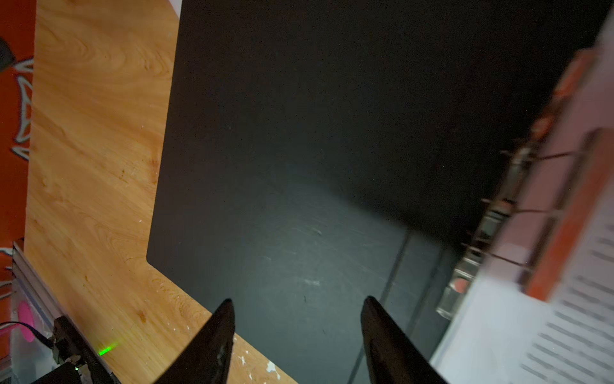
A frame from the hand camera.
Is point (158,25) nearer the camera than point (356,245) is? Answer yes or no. No.
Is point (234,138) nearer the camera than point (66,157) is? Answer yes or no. Yes.
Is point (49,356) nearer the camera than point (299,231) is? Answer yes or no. No.
